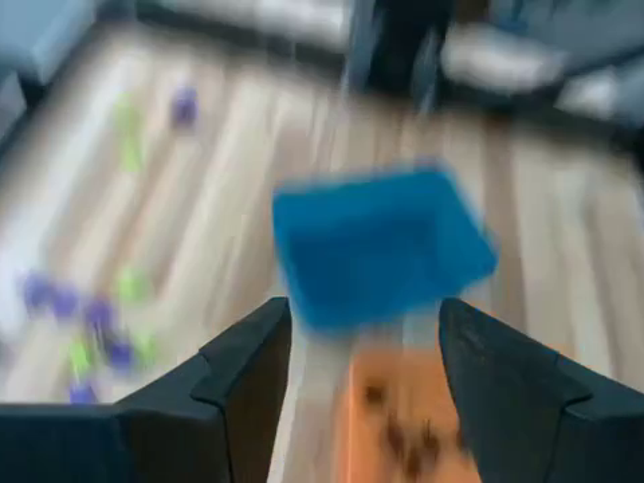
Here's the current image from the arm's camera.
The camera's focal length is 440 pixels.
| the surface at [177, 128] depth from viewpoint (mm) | 494 |
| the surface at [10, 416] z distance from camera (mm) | 35 |
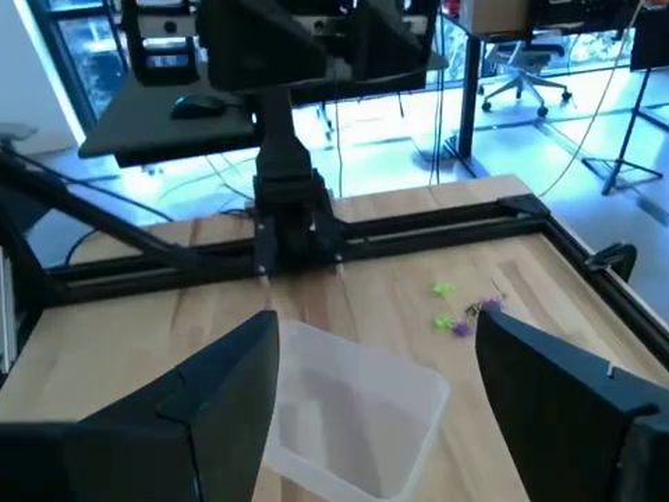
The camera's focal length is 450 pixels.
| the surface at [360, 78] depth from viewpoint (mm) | 257 |
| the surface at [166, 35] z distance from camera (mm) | 229 |
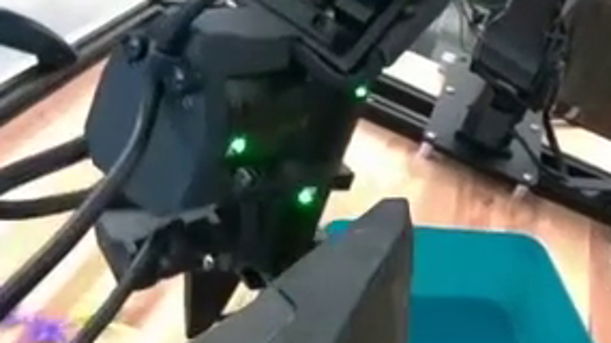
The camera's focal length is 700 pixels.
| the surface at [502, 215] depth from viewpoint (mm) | 667 |
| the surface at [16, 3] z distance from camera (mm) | 2376 |
